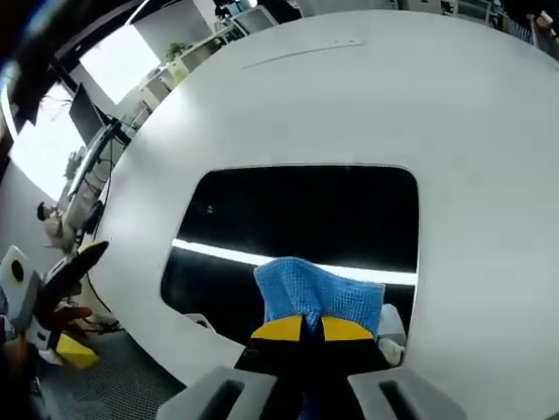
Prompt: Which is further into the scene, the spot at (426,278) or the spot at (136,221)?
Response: the spot at (136,221)

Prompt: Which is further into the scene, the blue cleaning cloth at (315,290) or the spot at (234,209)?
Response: the spot at (234,209)

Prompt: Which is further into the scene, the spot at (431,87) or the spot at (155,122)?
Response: the spot at (155,122)

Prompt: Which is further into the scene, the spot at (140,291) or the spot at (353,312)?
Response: the spot at (140,291)

